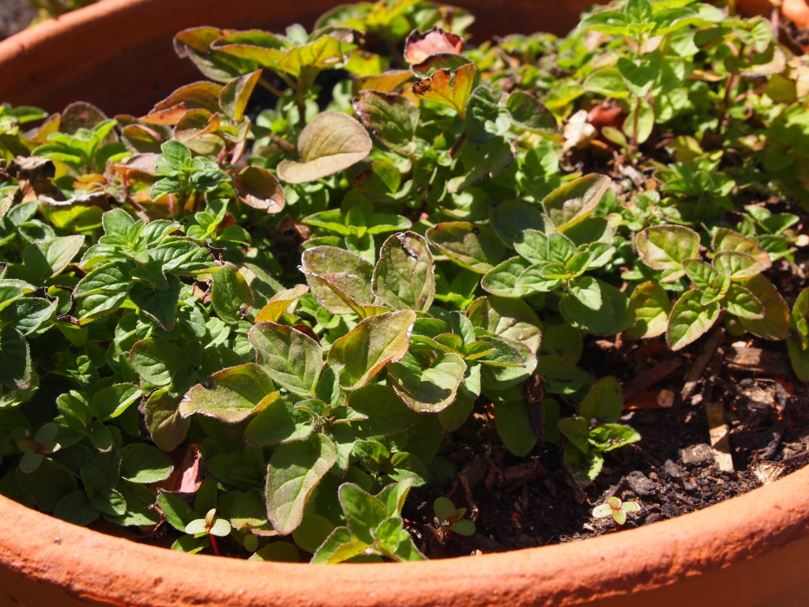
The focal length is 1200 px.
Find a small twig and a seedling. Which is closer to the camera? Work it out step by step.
Small twig: at (701, 363), depth ≈ 31.0 cm
Seedling: at (615, 509), depth ≈ 27.3 cm
Comparison: 27.3 < 31.0
Answer: seedling
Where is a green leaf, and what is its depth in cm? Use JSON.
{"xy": [296, 478], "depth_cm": 24.8}
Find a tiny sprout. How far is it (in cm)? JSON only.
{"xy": [38, 446], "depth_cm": 26.4}
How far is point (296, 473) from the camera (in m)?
0.249
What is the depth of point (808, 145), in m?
0.331
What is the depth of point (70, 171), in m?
0.331
